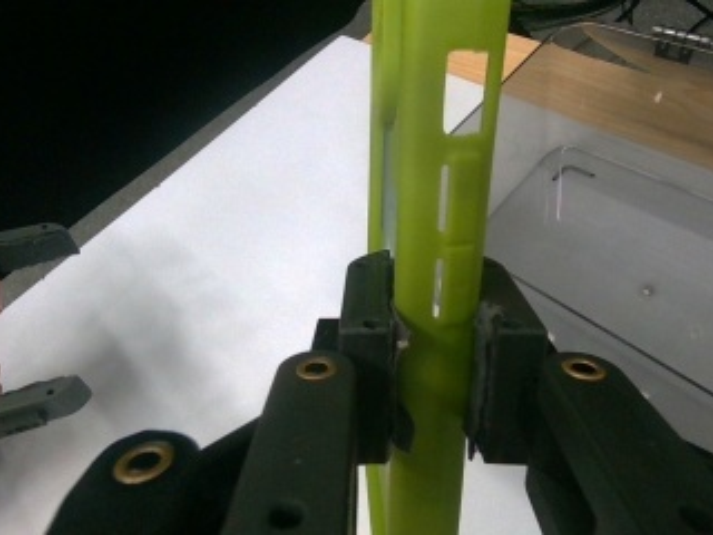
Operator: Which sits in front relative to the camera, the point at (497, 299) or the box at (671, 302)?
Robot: The point at (497, 299).
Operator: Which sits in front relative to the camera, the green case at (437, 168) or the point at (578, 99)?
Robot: The green case at (437, 168).
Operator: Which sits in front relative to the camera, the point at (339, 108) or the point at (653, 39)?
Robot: The point at (653, 39).
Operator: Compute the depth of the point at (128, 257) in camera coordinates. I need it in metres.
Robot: Roughly 0.419 m.
